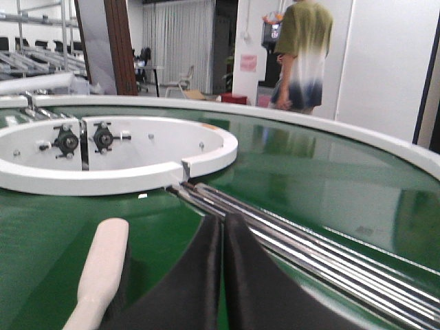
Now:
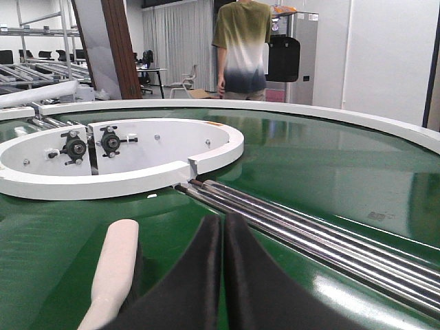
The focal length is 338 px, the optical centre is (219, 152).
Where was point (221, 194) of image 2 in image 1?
[212, 198]
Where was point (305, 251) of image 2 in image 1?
[293, 262]
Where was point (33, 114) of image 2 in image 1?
[26, 104]
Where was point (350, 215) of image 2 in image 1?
[339, 228]
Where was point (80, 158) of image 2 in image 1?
[72, 152]
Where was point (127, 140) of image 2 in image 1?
[120, 137]
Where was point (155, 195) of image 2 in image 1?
[146, 195]
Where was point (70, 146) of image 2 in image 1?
[62, 140]
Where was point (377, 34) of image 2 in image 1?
[374, 48]
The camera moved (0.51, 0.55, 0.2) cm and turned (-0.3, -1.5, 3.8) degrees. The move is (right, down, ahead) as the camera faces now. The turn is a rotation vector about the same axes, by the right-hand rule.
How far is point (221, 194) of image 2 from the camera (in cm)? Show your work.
Same point in image 1: (212, 198)
Lens distortion: small
With the camera's turn undone = (212, 198) rotated by (0.3, 1.5, -3.8) degrees = (224, 196)
Disparity in x = 224 - 221 = 3 px, too small to triangulate
Estimated depth: about 65.5 cm
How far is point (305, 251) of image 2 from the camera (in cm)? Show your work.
Same point in image 1: (293, 262)
Lens distortion: small
With the camera's turn undone = (293, 262) rotated by (0.3, 1.5, -3.8) degrees = (309, 255)
Disparity in x = 309 - 305 = 4 px, too small to triangulate
Estimated depth: about 46.3 cm
